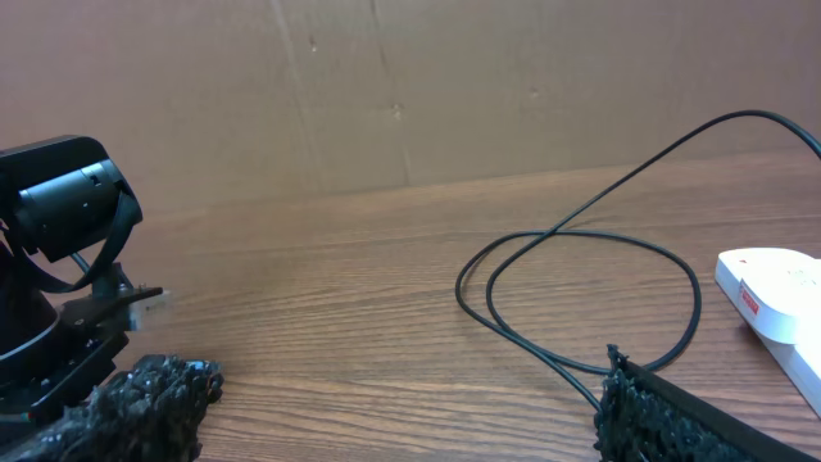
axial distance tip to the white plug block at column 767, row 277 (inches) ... 7
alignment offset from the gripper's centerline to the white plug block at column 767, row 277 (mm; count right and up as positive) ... [245, -76]
